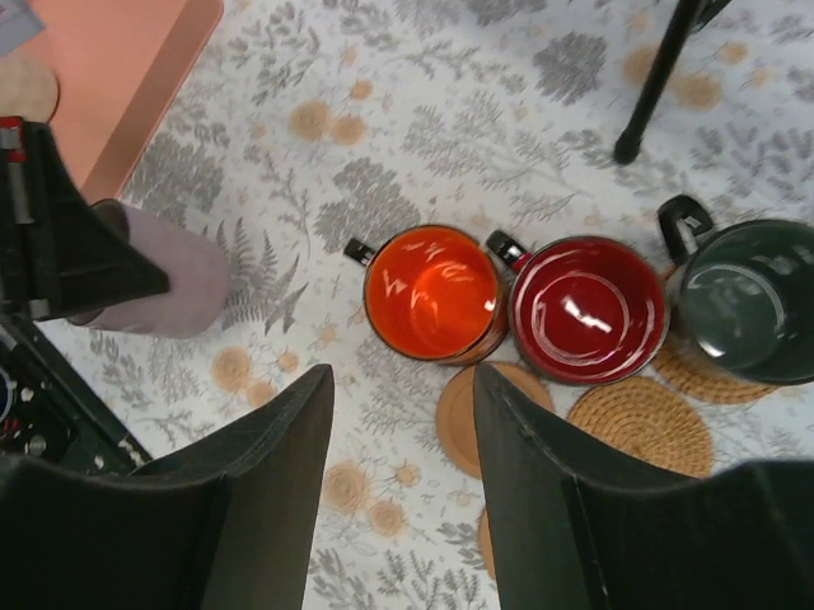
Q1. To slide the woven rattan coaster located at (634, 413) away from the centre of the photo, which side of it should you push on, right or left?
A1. left

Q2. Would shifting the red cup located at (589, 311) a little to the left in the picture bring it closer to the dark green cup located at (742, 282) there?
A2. no

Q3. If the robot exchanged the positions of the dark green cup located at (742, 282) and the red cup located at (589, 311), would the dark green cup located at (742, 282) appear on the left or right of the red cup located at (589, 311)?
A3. left

